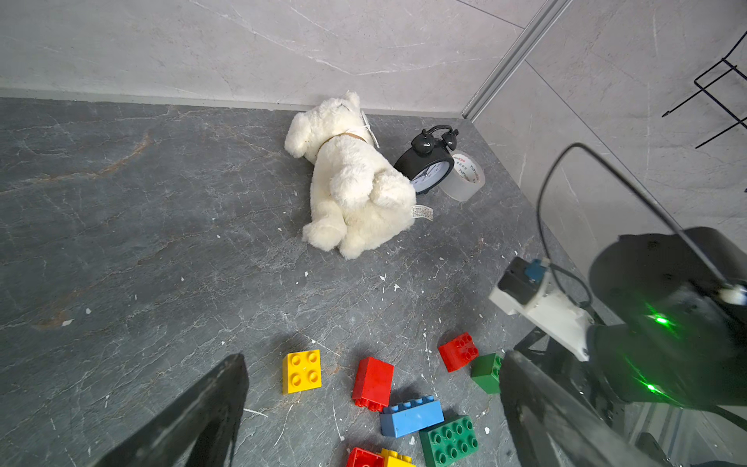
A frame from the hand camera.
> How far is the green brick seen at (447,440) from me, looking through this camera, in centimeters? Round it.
29 centimeters
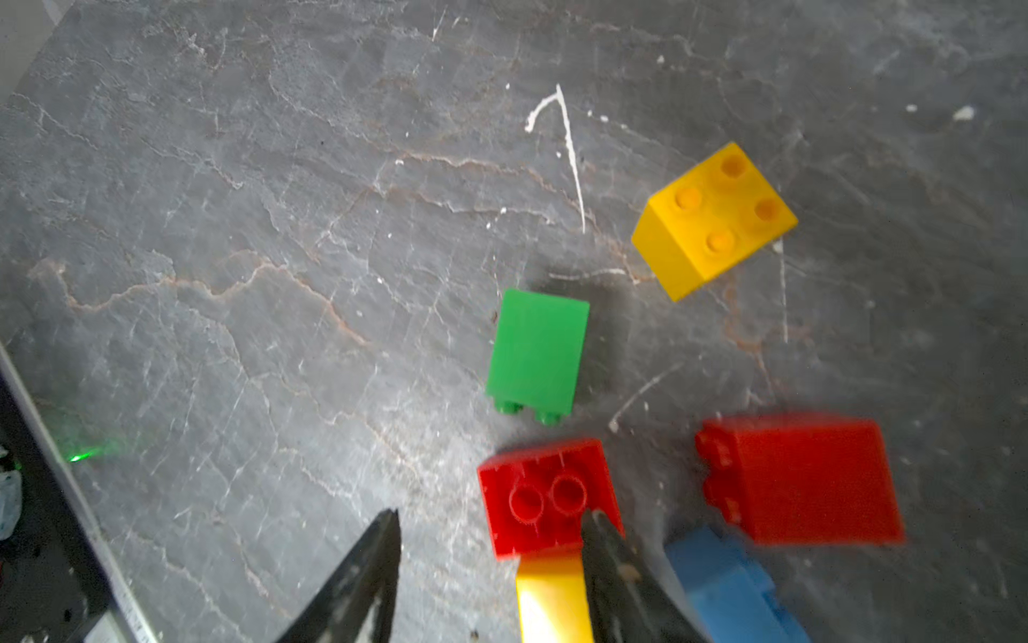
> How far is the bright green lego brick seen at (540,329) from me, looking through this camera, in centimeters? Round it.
13 centimeters
